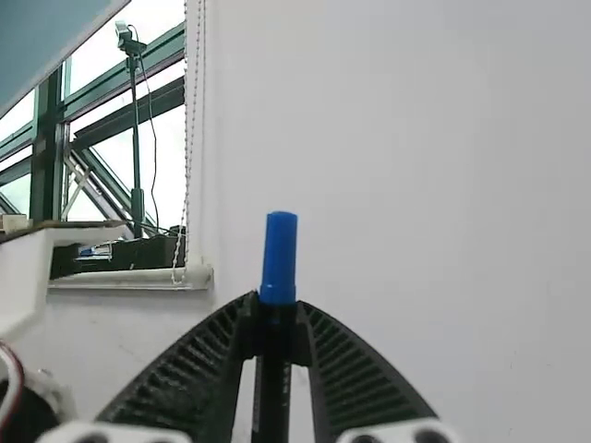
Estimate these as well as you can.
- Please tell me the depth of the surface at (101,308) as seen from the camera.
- ~79.5 centimeters
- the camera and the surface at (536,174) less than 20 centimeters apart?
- no
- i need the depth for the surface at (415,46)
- ~43.5 centimeters
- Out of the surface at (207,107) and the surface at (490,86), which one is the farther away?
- the surface at (207,107)
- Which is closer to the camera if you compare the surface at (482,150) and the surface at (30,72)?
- the surface at (482,150)
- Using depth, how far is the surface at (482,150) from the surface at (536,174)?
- ~5.0 centimeters
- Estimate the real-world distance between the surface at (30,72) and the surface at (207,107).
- ~69.5 centimeters
